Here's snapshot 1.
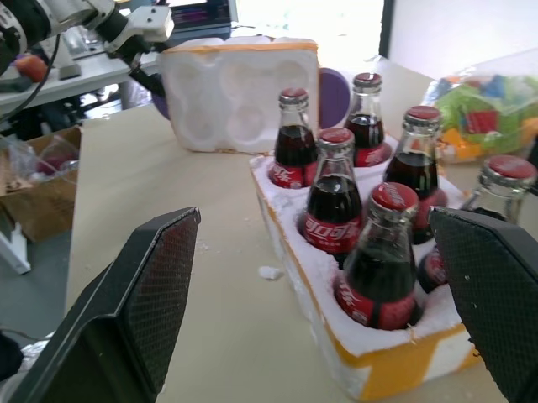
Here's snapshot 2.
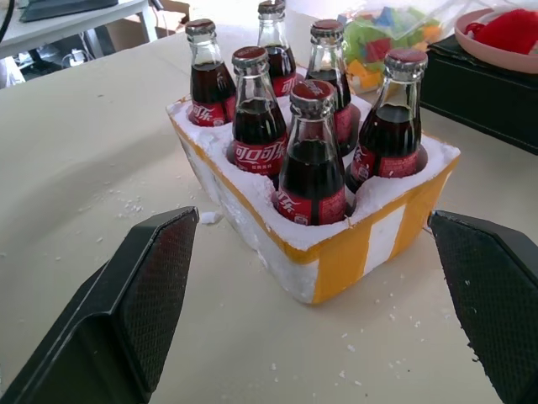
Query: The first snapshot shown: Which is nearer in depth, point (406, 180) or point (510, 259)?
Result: point (510, 259)
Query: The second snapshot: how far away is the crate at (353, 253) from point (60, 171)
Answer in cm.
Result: 42.4
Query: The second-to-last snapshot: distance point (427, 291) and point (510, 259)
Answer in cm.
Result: 20.7
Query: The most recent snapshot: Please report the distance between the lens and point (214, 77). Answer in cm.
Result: 31.8
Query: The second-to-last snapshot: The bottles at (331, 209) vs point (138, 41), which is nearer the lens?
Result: bottles at (331, 209)
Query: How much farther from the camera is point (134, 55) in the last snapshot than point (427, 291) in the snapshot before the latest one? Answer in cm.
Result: 49.1
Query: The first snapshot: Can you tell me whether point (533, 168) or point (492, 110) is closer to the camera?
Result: point (533, 168)
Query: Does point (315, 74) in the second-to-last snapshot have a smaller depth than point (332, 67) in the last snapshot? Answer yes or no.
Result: No.
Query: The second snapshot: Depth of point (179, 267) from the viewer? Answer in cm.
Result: 8.7
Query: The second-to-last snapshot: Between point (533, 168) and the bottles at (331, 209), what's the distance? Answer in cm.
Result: 13.2
